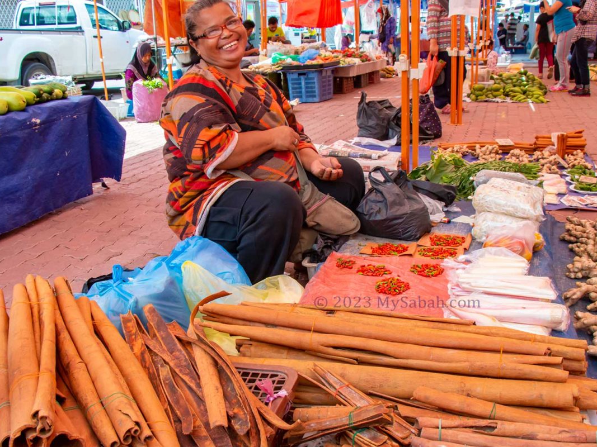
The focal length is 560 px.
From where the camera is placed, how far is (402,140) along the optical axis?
4.87m

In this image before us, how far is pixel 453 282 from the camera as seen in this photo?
9.42 ft

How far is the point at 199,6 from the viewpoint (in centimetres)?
294

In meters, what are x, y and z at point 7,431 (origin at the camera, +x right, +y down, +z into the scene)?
(-0.67, 0.48, 1.27)

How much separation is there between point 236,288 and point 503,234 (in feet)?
5.45

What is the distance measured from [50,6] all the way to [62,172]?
352 inches

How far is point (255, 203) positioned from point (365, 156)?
280 centimetres

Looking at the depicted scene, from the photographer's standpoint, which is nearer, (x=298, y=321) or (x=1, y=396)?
(x=1, y=396)

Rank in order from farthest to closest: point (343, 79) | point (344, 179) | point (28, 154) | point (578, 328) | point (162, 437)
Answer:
point (343, 79), point (28, 154), point (344, 179), point (578, 328), point (162, 437)

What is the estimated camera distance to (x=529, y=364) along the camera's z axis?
1.78 m

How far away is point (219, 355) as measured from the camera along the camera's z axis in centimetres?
171

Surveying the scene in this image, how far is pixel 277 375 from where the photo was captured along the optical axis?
1.80 meters

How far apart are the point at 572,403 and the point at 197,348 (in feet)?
3.73

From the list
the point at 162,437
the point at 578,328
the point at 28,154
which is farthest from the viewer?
the point at 28,154

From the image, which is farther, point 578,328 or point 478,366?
point 578,328

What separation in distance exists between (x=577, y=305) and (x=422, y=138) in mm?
4519

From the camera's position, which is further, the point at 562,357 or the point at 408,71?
the point at 408,71

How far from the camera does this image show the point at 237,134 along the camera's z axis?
2931 mm

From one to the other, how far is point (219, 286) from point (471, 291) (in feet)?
3.94

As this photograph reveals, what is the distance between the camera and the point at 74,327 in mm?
1732

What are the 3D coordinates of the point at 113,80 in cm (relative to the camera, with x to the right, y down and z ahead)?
(-512, -395, 1543)

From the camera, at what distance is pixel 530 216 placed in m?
3.39

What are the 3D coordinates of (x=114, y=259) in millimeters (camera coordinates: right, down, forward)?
(-1328, 260, 4025)
